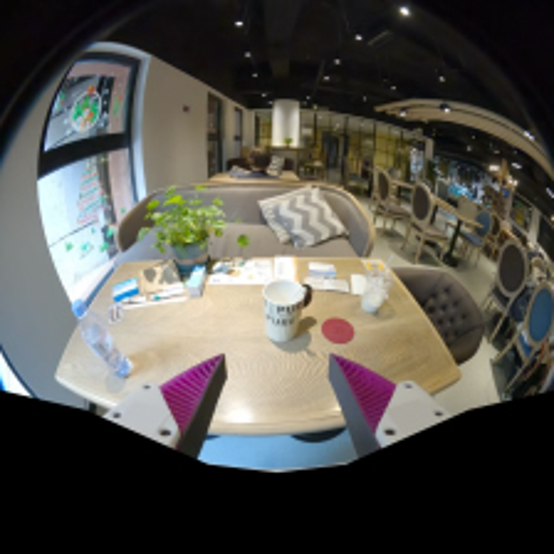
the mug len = 5 inches
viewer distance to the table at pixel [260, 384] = 16 inches
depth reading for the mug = 17 inches
